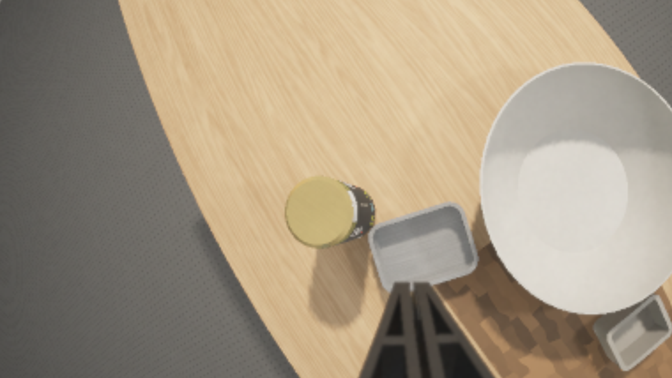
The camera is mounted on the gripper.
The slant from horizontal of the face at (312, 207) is 0°.
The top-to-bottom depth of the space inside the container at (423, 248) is 2.9cm.
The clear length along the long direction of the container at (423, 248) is 10.0cm.
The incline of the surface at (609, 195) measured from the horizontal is 0°.
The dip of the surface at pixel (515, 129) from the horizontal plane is 52°.
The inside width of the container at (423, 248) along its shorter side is 7.3cm.
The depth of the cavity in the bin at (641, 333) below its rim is 3.8cm.
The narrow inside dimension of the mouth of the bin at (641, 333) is 5.4cm.
